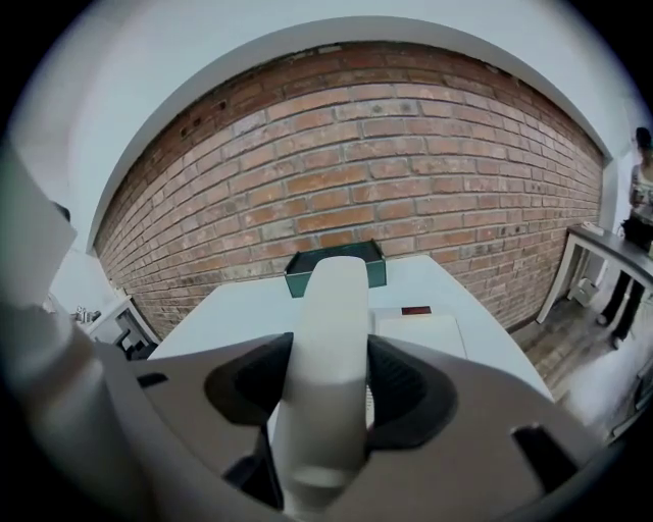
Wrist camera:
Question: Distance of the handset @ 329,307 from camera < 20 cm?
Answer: yes

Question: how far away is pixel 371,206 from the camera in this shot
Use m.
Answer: Looks like 0.422 m.

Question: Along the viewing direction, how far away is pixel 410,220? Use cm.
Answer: About 42.8 cm.

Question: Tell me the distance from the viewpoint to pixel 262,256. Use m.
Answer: It's 0.513 m away.

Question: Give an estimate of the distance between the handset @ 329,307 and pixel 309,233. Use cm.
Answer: The distance is about 39.5 cm.

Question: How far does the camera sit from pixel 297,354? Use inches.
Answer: Around 3.3 in.

